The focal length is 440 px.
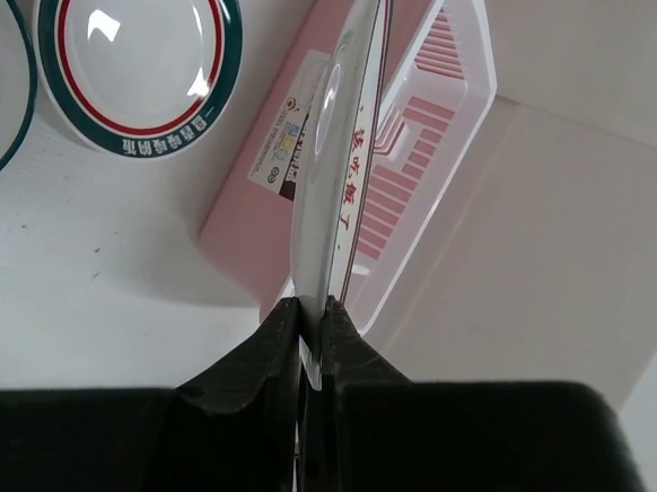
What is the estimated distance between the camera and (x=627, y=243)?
78.1 cm

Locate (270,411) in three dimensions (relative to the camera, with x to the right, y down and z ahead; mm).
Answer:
(-9, 24, 64)

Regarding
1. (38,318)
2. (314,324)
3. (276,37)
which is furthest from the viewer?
(276,37)

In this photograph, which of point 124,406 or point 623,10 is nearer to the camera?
point 124,406

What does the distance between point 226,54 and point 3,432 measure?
1.393 ft

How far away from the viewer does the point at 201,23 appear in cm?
37.5

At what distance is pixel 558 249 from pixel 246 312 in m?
0.584

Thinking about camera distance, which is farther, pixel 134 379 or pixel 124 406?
pixel 134 379

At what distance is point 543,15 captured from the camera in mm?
602

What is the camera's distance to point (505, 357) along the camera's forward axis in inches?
33.24

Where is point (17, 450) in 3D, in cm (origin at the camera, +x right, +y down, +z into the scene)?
(-2.2, 1.4, 3.0)

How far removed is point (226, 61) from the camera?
409 millimetres

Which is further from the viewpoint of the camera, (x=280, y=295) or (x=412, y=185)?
(x=412, y=185)

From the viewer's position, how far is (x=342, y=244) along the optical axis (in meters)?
0.152

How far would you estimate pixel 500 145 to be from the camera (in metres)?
0.886

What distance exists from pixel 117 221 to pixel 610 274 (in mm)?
802

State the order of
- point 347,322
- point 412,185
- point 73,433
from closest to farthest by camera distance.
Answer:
point 73,433
point 347,322
point 412,185

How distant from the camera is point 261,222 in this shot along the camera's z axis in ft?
1.473

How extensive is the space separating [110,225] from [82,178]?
55 mm

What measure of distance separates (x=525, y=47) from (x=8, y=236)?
28.50 inches

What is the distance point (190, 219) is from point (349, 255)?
351 millimetres

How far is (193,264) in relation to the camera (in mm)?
517

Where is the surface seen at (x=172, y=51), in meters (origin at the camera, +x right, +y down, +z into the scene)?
(-0.129, -0.161, 0.367)
